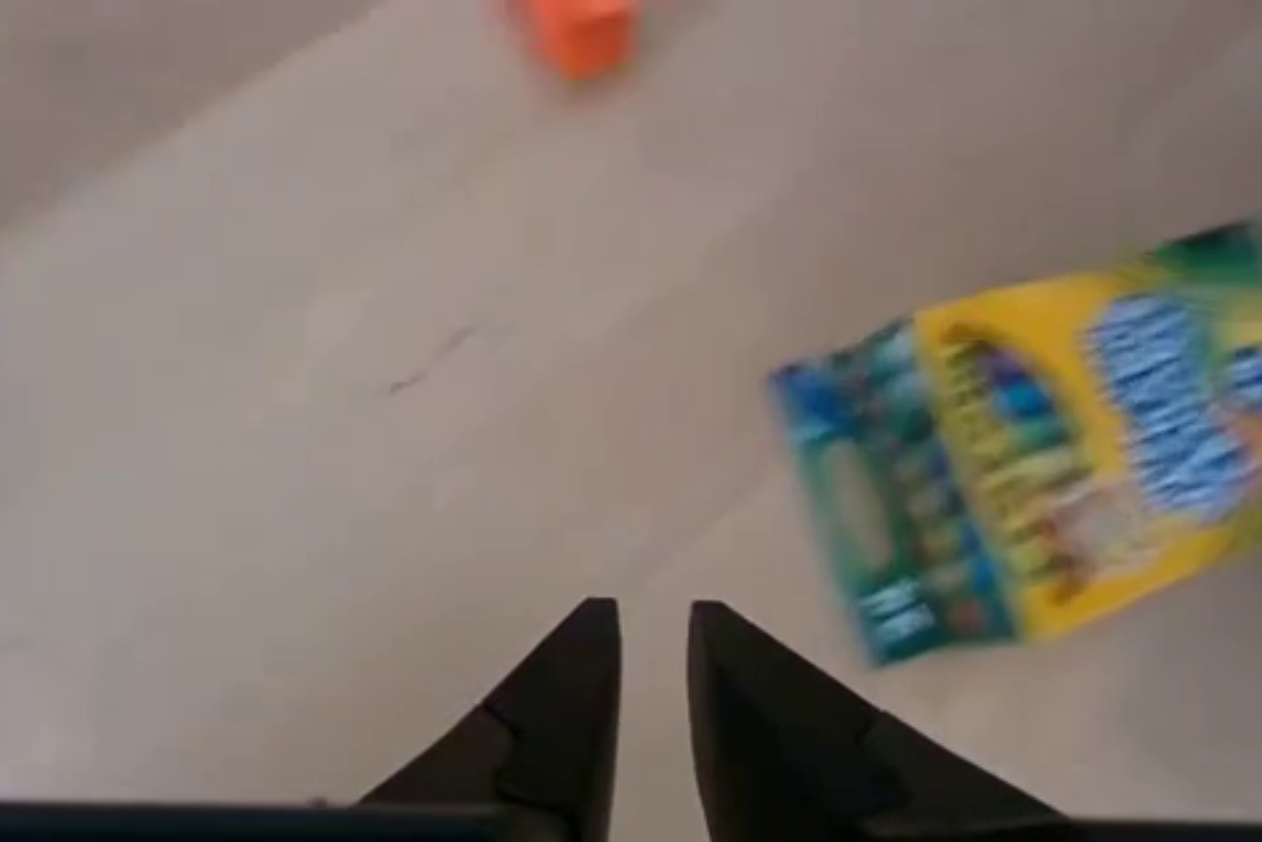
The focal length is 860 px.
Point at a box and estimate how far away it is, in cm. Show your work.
Pixel: (1080, 436)
Opposite edges: (1015, 284), (1138, 598)
Apparent size = sqrt((1138 - 1015)^2 + (598 - 284)^2) = 337 px
True size: about 7.0 cm
Depth = focal length * true size / apparent size = 860 * 7.0 / 337 = 17.9 cm
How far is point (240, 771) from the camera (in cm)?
16.6
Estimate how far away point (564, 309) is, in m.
0.192
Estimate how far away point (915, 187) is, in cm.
21.3
